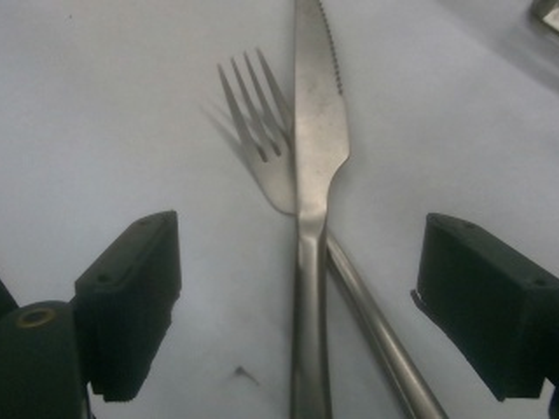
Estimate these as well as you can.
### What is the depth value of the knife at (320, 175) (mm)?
143

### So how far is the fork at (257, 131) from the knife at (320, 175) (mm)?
34

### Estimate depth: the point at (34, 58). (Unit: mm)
171

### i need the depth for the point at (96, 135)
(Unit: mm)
158

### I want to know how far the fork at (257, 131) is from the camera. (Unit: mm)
157

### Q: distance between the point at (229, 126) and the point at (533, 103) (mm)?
127

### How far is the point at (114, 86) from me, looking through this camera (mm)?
166

